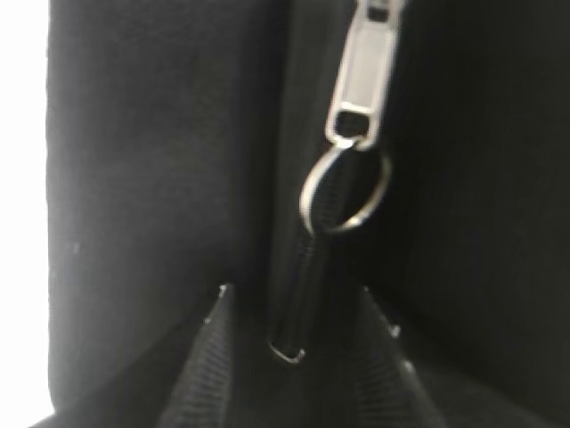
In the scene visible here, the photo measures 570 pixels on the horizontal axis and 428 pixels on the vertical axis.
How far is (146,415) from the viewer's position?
63 mm

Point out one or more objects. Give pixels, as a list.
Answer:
- silver slider [364, 71]

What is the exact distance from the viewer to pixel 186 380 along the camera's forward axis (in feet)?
0.245

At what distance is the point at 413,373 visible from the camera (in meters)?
0.076

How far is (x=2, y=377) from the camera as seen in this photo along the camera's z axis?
120 mm

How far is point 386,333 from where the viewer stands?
89 mm

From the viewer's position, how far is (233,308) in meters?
0.101
